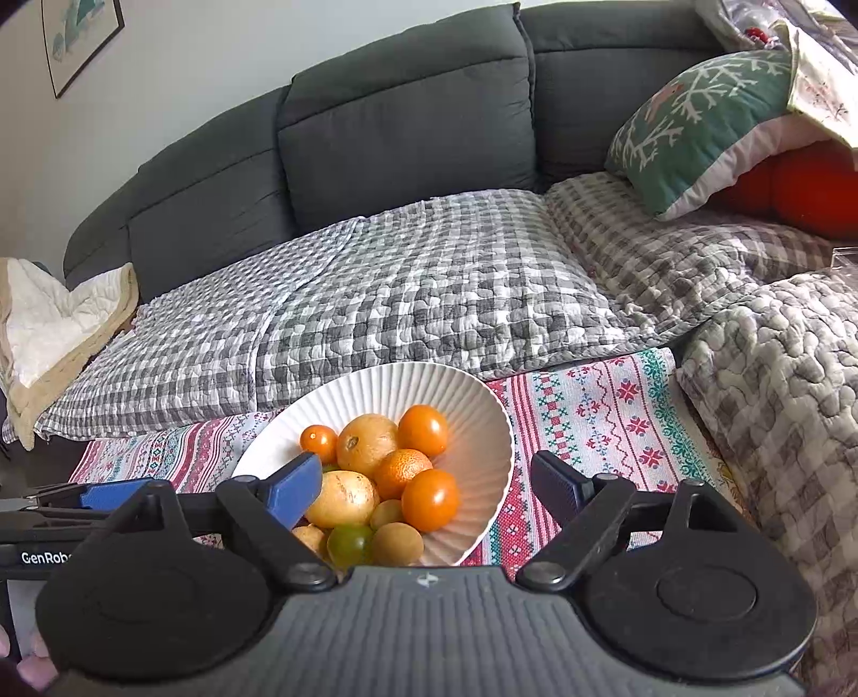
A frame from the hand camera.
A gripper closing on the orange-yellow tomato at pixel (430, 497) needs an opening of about 3 cm.
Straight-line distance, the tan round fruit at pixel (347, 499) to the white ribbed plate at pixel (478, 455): 8 cm.
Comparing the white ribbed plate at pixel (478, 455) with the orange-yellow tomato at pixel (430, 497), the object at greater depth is the white ribbed plate.
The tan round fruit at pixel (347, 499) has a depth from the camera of 22 cm.
